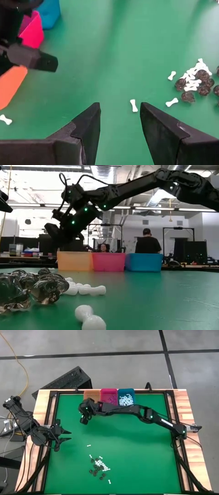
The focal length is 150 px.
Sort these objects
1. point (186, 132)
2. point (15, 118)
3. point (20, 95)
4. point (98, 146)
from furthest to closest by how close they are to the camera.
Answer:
1. point (20, 95)
2. point (15, 118)
3. point (98, 146)
4. point (186, 132)

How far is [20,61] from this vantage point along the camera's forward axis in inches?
6.13

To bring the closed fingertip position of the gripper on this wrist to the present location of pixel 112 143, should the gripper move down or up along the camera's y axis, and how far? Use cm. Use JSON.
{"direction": "down", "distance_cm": 7.6}

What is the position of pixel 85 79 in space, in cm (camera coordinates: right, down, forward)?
(-5.0, -0.6, 31.0)

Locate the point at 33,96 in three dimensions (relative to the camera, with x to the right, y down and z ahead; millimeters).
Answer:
(-147, 26, 283)

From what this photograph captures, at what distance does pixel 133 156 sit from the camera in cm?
21.7

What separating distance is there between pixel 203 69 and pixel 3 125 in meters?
0.396

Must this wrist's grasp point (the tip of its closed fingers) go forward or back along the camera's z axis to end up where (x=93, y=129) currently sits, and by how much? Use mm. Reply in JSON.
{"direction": "back", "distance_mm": 30}

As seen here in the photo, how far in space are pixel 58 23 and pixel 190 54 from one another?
37.8 cm

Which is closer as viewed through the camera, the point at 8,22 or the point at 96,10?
the point at 8,22

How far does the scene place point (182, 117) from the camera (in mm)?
257

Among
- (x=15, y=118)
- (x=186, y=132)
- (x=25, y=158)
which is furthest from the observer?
(x=15, y=118)

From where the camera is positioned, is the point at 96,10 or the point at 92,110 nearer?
the point at 92,110

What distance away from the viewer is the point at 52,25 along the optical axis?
1.380ft

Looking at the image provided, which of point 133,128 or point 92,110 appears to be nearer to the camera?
point 92,110

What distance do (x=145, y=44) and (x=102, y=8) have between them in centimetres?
22.7

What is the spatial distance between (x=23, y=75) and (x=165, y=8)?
0.490 meters

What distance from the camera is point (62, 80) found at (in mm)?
308

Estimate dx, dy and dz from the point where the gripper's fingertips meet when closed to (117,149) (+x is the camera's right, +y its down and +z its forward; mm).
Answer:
(5, 81, 114)

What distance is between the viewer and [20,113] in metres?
0.260

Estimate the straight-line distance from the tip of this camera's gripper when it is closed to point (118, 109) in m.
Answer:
0.160

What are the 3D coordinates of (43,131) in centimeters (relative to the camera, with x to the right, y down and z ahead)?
(-11.0, 8.1, 24.0)

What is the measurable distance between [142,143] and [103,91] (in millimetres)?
118

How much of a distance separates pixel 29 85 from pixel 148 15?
0.408m

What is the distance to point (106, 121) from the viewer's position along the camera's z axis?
0.252 m

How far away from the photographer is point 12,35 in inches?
6.84

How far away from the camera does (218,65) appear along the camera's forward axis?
0.340m
